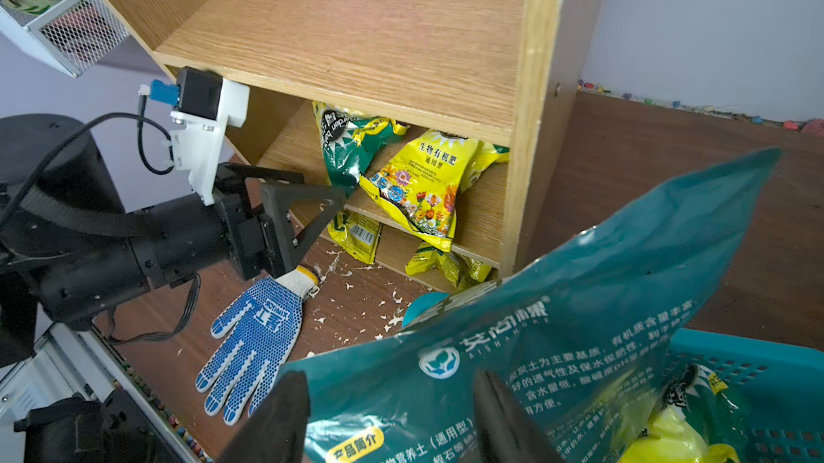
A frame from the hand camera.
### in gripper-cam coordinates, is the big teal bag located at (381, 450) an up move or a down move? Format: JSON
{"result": "down"}

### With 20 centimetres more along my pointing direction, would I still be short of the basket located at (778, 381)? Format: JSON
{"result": false}

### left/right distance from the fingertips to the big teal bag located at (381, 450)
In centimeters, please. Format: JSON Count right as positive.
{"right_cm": -0.2}

